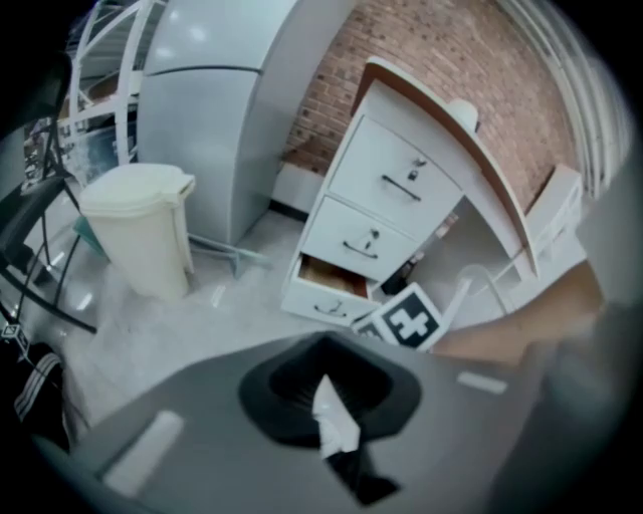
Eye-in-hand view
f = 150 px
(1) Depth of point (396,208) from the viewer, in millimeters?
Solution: 332 millimeters
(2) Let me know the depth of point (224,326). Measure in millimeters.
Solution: 432 millimeters
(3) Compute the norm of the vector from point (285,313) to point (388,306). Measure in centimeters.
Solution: 48.6 centimeters
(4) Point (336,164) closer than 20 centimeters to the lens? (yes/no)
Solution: no
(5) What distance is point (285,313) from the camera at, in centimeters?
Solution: 56.1 centimeters
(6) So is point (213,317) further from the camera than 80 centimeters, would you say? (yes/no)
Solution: no
